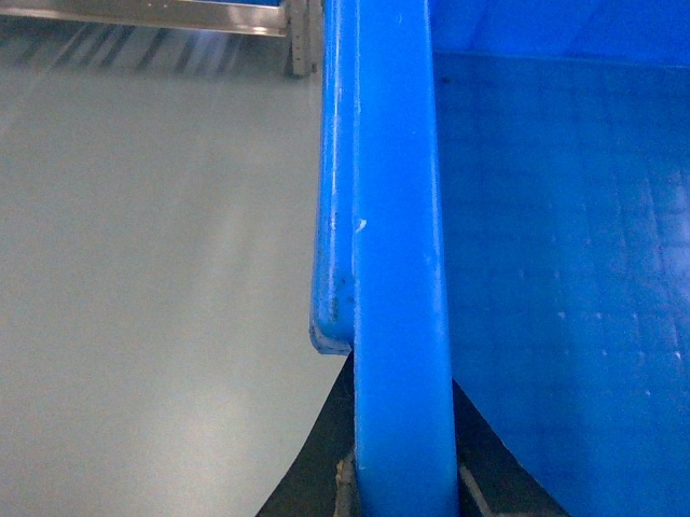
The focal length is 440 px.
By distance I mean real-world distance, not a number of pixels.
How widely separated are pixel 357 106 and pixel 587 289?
20.8 centimetres

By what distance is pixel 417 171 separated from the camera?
0.245 feet

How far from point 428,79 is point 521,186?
0.650 feet

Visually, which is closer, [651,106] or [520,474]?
[520,474]

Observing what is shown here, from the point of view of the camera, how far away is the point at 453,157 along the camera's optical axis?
0.262 meters

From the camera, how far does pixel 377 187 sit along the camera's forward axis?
73 mm

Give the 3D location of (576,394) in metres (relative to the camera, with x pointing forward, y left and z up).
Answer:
(0.225, -0.115, -0.066)

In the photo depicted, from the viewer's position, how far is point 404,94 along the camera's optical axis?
0.079 meters

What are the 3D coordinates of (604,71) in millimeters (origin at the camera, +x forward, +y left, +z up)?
(281, -161, 128)

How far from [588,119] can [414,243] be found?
25.9cm

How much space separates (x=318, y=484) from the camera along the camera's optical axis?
2.56 inches

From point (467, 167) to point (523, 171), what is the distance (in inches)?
1.34

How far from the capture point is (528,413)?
21.3 cm

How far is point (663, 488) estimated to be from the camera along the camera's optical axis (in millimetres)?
222

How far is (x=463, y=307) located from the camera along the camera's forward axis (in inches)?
9.49

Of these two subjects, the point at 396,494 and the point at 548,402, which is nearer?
the point at 396,494
